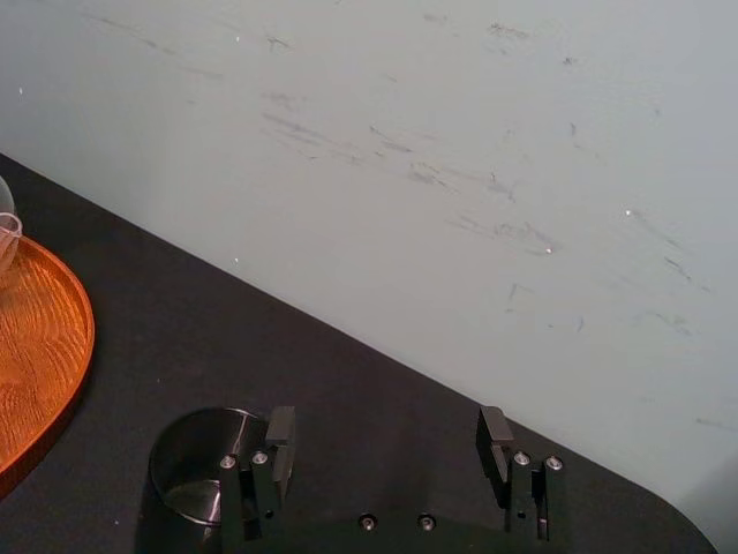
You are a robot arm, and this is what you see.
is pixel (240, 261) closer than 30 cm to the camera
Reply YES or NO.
NO
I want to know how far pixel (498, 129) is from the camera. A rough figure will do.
34 cm
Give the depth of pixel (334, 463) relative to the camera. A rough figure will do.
31 cm
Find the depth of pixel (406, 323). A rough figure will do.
42 cm
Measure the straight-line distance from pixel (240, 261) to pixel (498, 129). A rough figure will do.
27 cm
